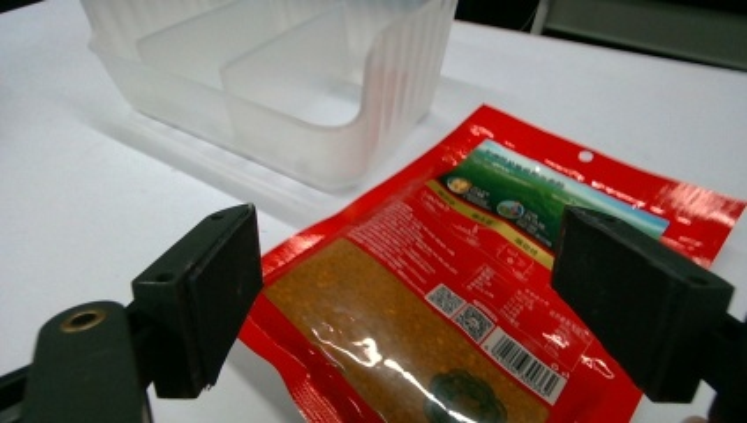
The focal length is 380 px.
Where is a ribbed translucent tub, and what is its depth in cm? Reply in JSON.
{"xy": [296, 80], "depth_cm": 27.1}
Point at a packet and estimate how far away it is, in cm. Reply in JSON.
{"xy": [413, 326], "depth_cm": 16.0}
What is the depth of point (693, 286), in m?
0.063
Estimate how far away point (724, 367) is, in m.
0.063
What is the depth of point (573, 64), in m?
0.353
